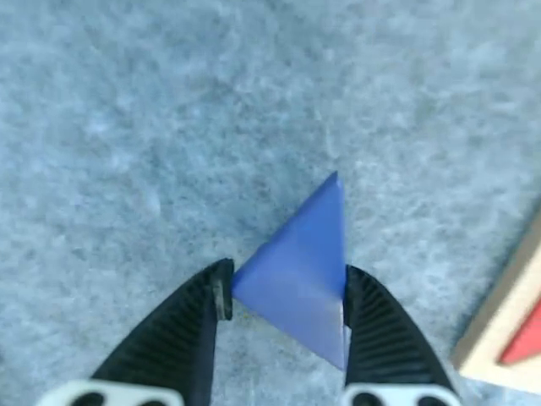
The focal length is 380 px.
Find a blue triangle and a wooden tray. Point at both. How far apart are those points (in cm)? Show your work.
Blue triangle: pixel (300, 266), depth ≈ 11.2 cm
Wooden tray: pixel (498, 339), depth ≈ 13.5 cm
Offset in the image plane ≈ 7.7 cm
Depth offset = 13.5 − 11.2 = 2.3 cm
Straight-line distance = √(offset in the image plane² + depth offset²) = √(7.7² + 2.3²) = 8.0 cm
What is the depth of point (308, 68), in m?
0.107
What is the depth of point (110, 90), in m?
0.110
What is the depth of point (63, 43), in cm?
10.4
